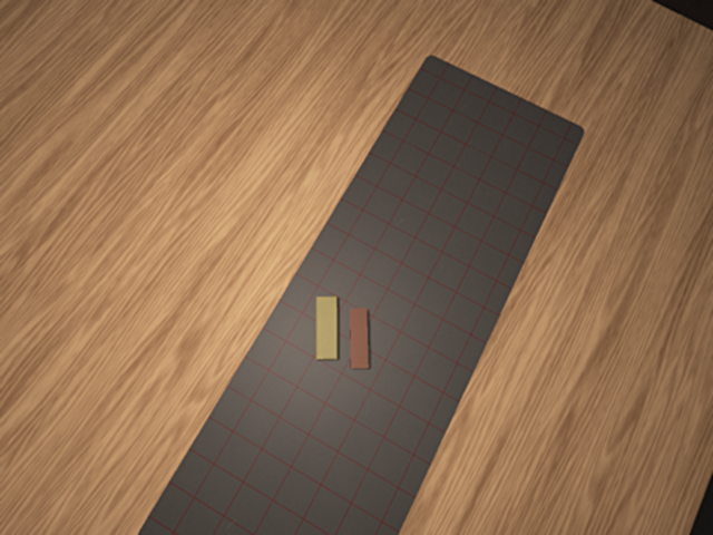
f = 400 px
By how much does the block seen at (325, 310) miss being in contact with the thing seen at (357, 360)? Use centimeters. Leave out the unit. 1.3
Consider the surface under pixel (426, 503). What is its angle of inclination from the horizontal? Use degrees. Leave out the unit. 0
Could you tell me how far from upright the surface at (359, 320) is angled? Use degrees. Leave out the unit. 90
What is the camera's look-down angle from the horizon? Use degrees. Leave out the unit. 76
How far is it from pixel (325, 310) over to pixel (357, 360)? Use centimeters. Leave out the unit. 6.3
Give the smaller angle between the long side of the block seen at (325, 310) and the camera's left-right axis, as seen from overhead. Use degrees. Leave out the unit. 89
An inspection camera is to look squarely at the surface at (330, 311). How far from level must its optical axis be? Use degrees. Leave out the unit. 89
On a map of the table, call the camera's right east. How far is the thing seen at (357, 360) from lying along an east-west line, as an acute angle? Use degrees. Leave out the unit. 89
